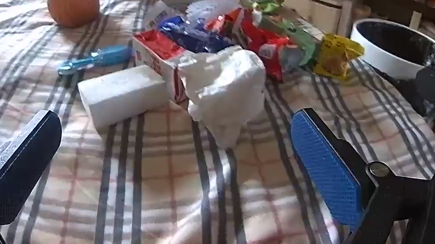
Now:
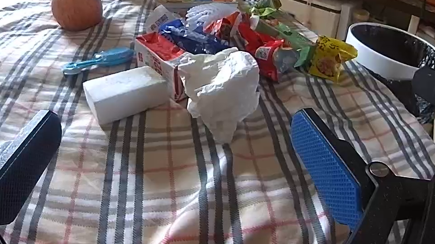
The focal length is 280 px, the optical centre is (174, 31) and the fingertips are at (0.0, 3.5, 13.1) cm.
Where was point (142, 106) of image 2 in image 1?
[140, 108]
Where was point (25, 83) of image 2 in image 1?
[18, 84]
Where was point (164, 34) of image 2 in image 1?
[163, 31]
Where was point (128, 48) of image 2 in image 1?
[126, 45]
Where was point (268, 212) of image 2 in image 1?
[274, 222]
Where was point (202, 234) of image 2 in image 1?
out of view
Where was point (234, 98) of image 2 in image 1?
[237, 100]
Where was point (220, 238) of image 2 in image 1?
out of view
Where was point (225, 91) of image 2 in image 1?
[228, 93]
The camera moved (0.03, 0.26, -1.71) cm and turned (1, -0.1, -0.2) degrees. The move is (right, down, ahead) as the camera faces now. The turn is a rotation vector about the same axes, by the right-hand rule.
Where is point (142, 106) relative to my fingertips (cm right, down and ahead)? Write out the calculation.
Match in image 1: (140, 108)
Lens distortion: small
Without the rotation = (140, 108) rotated by (-1, 0.1, 0.2) degrees = (140, 113)
Parallax in y = 113 - 106 = 7 px, too small to triangulate
Depth by eye ≈ 27.6 cm
Right of the camera ≈ -3.3 cm
Down from the camera ≈ 7.7 cm
Offset = (right, down, depth) - fingertips = (-3.3, 7.7, 27.6) - (0.0, 3.5, 13.1) = (-3.3, 4.2, 14.5) cm
Between the fingers? no
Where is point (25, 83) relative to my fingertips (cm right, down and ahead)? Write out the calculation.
Match in image 1: (18, 84)
Lens distortion: too large to triangulate
Depth by eye ≈ 31.2 cm
Right of the camera ≈ -18.8 cm
Down from the camera ≈ 6.6 cm
Offset = (right, down, depth) - fingertips = (-18.8, 6.6, 31.2) - (0.0, 3.5, 13.1) = (-18.8, 3.1, 18.1) cm
Between the fingers? no
